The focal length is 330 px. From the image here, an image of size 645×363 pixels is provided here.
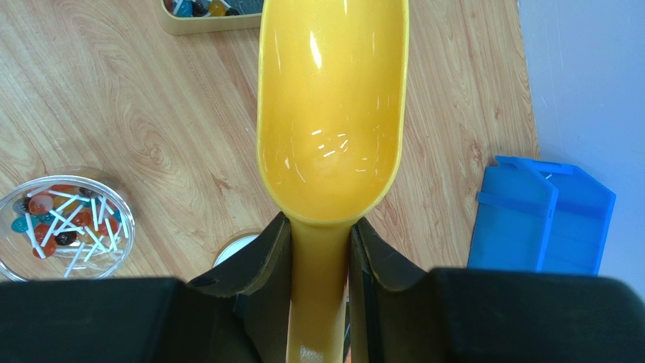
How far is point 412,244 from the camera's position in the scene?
45.9cm

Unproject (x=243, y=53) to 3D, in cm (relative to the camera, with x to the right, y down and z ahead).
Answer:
(-7.2, -12.2, 31.2)

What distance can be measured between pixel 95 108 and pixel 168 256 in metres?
0.146

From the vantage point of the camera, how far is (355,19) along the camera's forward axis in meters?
0.114

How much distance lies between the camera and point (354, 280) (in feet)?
0.315

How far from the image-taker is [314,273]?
0.129 m

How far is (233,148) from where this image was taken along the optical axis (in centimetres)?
32.2

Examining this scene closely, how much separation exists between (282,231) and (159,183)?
0.226m

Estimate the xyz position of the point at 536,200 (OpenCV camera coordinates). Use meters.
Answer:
(0.285, 0.026, 0.421)

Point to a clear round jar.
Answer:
(121, 212)

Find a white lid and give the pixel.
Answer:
[231,250]

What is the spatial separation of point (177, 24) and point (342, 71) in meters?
0.214

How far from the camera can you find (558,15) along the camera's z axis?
447 millimetres

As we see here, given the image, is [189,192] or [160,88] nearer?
[160,88]

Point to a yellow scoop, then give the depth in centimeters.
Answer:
(329,113), 12.4 centimeters

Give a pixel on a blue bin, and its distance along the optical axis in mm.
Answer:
[545, 196], 411 mm

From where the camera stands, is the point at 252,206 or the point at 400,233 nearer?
the point at 252,206

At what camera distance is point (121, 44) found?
0.266 metres

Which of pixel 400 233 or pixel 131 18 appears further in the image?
pixel 400 233

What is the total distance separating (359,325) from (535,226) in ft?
1.418

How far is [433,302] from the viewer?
1.47 inches
